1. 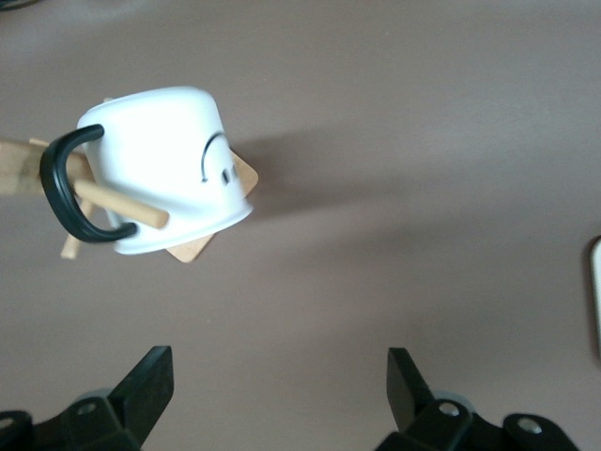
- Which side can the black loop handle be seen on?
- left
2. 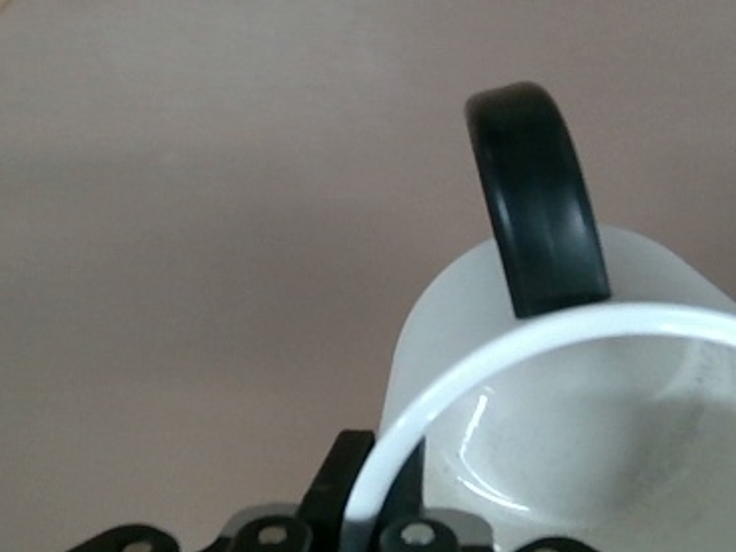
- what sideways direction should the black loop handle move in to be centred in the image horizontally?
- left
